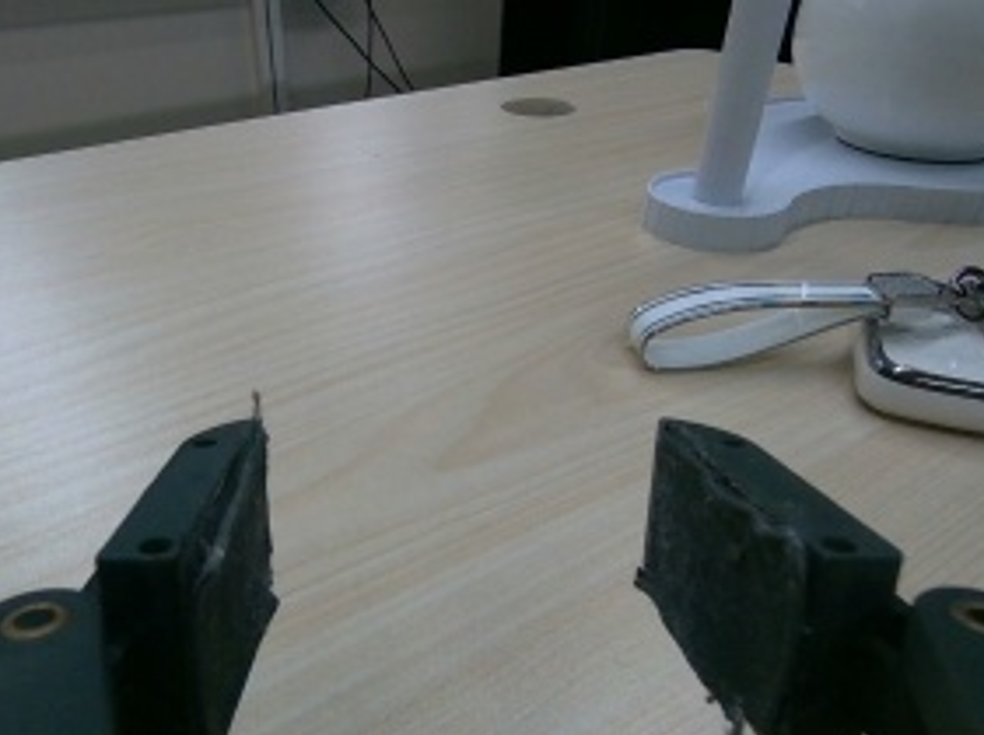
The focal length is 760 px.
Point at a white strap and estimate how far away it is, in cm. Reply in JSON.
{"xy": [824, 306], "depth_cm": 22.5}
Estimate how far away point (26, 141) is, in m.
1.384
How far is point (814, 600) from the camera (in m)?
0.068
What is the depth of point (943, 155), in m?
0.349
